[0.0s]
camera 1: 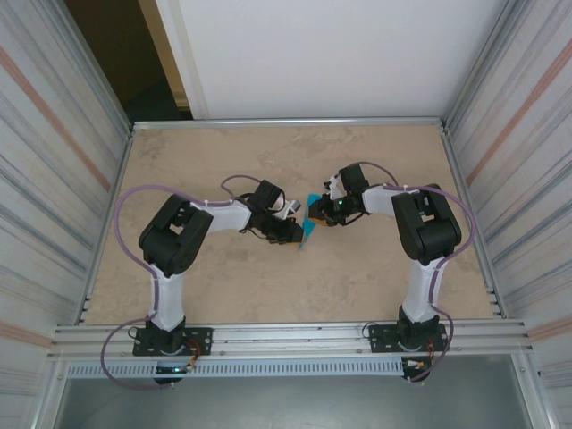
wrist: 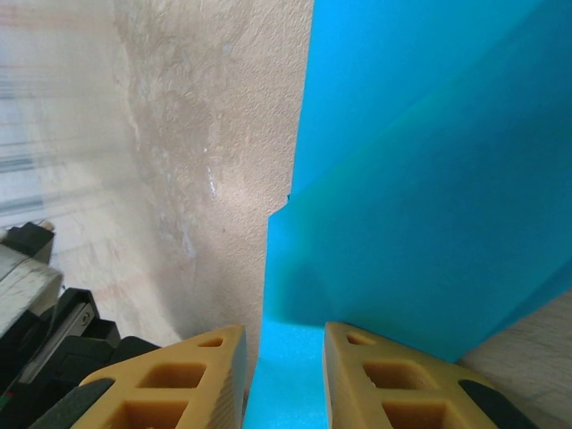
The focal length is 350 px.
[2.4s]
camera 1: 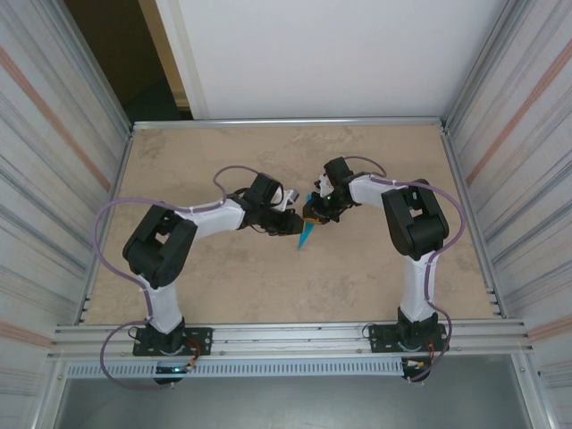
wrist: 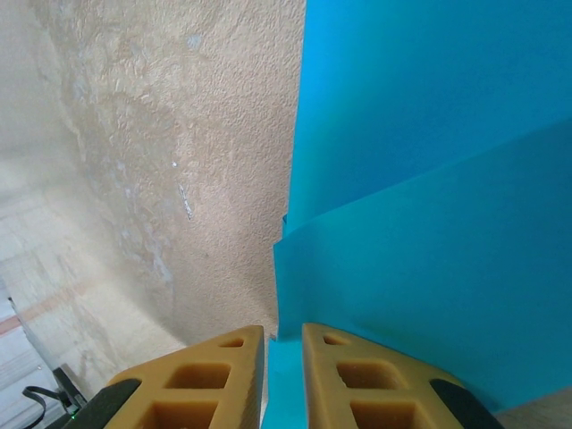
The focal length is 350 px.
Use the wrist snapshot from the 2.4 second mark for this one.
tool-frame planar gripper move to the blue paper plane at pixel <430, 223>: 2.6 centimeters to the right, then 4.2 centimeters up
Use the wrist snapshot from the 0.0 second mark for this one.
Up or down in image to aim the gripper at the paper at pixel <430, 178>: Up
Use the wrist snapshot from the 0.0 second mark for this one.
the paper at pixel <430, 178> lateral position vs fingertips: 2.6 centimeters to the right
